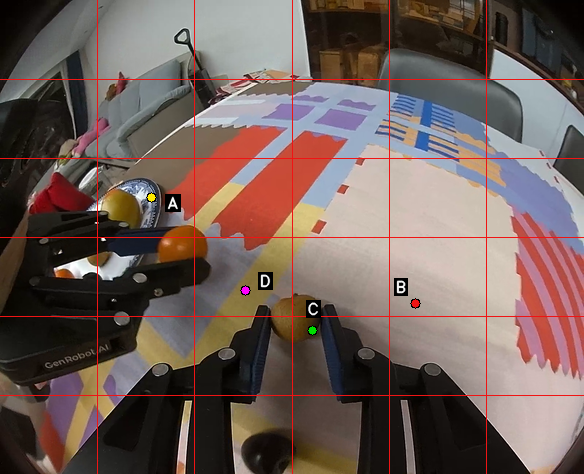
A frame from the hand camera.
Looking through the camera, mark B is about 13.2 cm away.
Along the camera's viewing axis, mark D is 15.3 cm out.
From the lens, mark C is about 10.4 cm away.
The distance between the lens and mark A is 21.3 cm.
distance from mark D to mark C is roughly 6.6 cm
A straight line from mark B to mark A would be 27.4 cm long.
